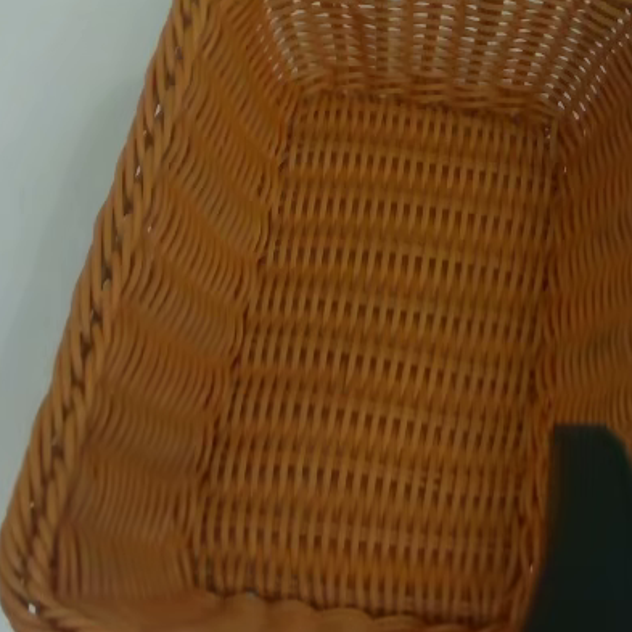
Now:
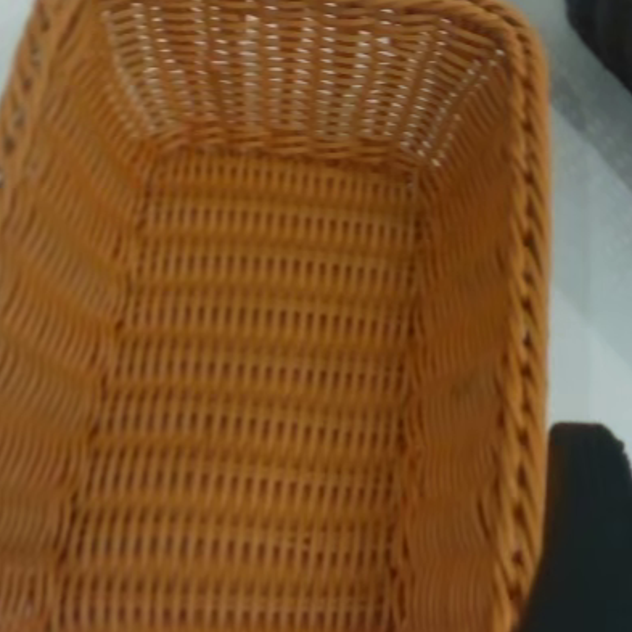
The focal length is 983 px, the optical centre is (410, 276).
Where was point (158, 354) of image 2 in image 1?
[297, 292]
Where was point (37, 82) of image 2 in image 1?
[196, 19]
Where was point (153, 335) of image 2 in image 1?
[292, 273]
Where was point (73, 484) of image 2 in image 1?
[216, 410]
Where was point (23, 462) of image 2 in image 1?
[173, 385]
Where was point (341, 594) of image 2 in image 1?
[470, 535]
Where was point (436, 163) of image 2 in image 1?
[576, 115]
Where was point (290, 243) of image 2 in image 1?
[427, 190]
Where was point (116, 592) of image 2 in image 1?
[255, 515]
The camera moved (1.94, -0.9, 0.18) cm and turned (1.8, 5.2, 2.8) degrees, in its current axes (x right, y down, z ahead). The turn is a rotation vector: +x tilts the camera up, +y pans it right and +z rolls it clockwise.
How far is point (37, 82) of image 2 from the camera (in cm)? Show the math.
In image 1: (196, 19)
Lens distortion: small
With the camera's turn undone = (196, 19) rotated by (-1.8, -5.2, -2.8) degrees = (91, 59)
Shift in x = 91 − 37 = 54 px
Pixels from centre = 91 − 410 = -319 px
Depth = (focal length × move right − pixels from centre × move ahead) ÷ shift = (983 × 1.94 − (-319) × 0.18) ÷ 54 = (1907.02 − (-57.42)) ÷ 54 = 1964.44 ÷ 54 = 36.4 cm
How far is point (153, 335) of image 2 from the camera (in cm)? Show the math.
In image 1: (292, 273)
Lens distortion: small
With the camera's turn undone = (292, 273) rotated by (-1.8, -5.2, -2.8) degrees = (201, 312)
Shift in x = 201 − 153 = 48 px
Pixels from centre = 201 − 410 = -209 px
Depth = (focal length × move right − pixels from centre × move ahead) ÷ shift = (983 × 1.94 − (-209) × 0.18) ÷ 48 = (1907.02 − (-37.62)) ÷ 48 = 1944.64 ÷ 48 = 40.5 cm
